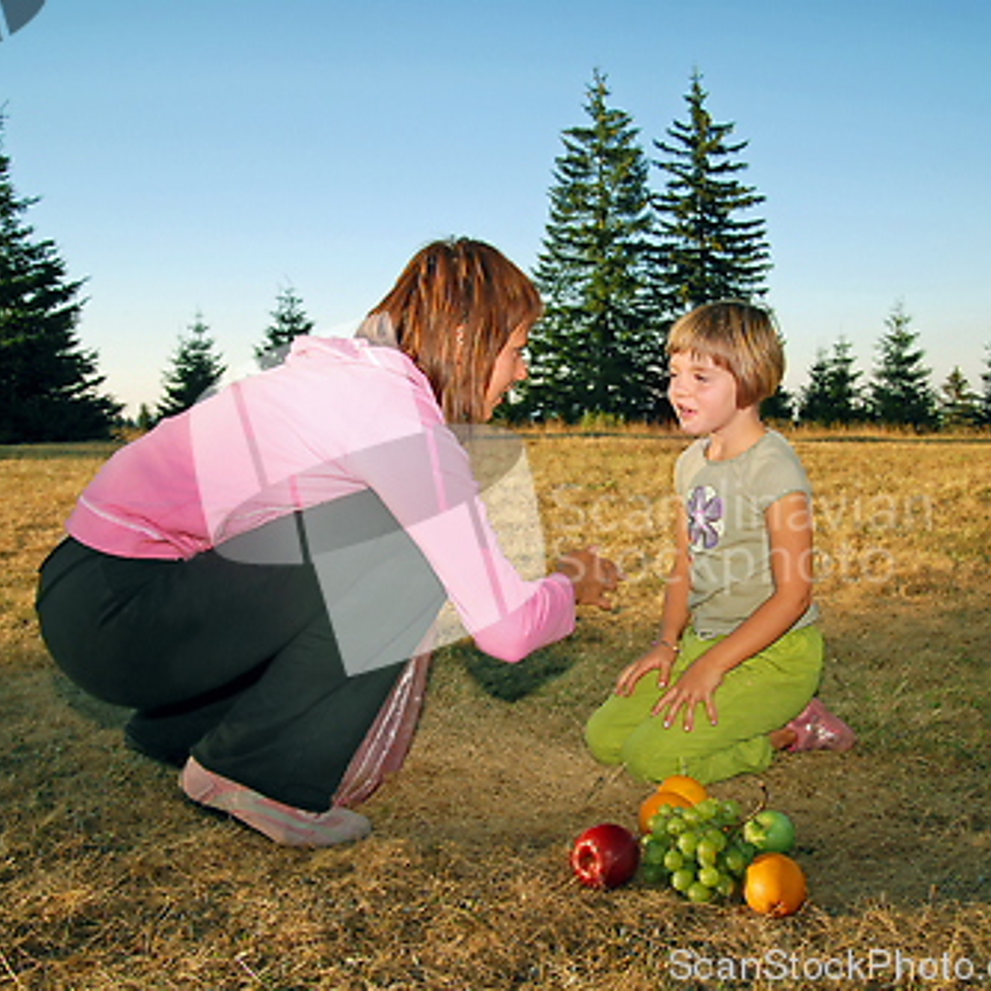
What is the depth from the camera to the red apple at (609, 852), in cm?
204.7
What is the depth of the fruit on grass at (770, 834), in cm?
210.4
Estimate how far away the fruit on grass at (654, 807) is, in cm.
231.9
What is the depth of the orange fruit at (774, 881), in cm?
190.9
